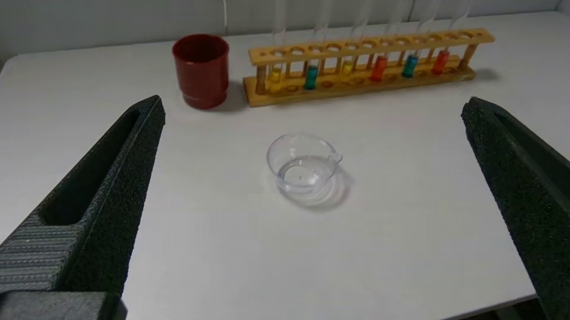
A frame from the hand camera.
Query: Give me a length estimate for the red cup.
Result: The actual length of the red cup is close to 11.4 centimeters.
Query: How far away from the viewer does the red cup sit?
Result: Looking through the camera, the red cup is about 59.3 centimeters away.
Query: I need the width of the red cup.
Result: The red cup is roughly 7.2 centimeters across.
